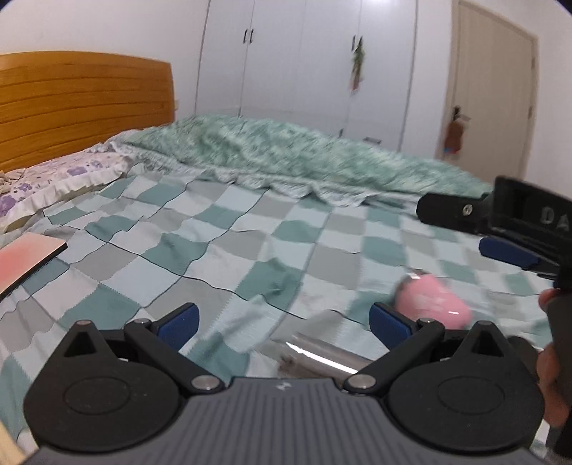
Query: Report the depth value at point (389, 71).
Result: 158.3 cm.
Query: What is the distance between the camera and point (153, 62)?
Result: 132.3 cm.
Query: depth of point (213, 372)
Result: 24.8 cm.
